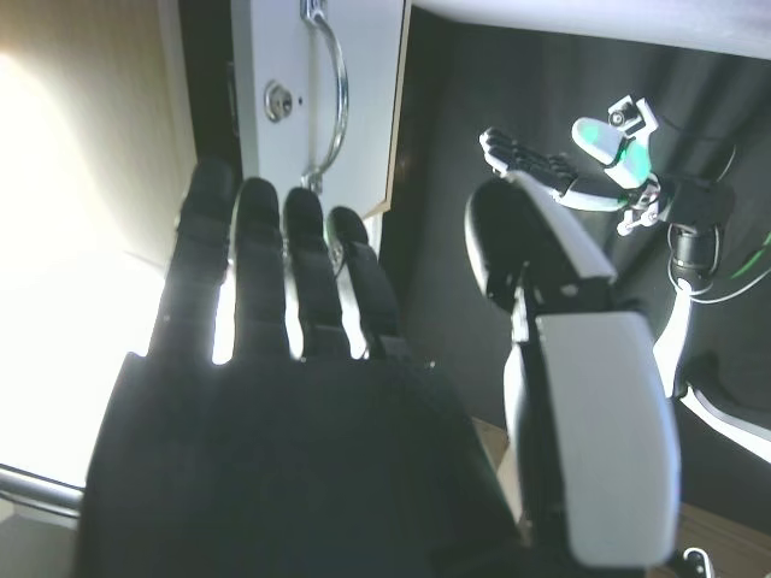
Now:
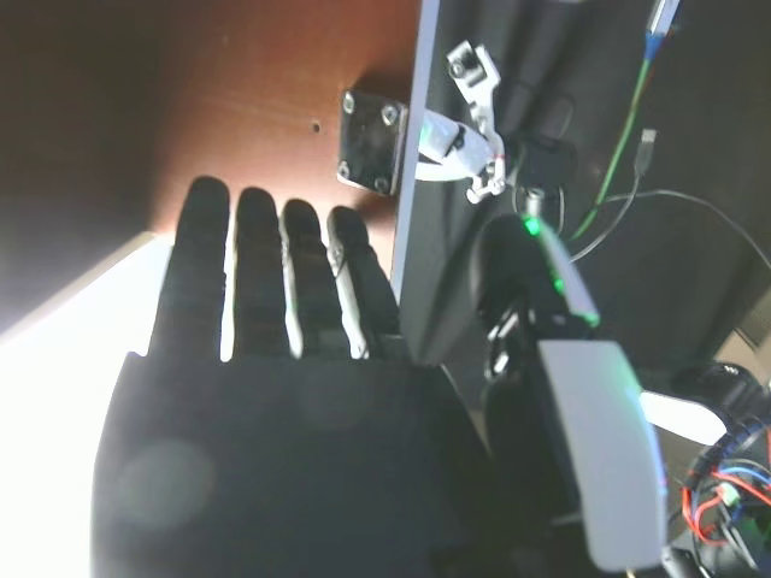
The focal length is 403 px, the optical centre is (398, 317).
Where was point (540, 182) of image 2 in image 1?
[693, 220]
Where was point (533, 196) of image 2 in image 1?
[685, 234]
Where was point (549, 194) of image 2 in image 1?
[703, 232]
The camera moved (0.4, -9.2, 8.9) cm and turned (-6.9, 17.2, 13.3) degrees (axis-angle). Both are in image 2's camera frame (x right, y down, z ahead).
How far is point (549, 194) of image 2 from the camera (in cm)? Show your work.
In image 1: (703, 232)
Lens distortion: too large to triangulate
Depth by eye ≈ 49.3 cm
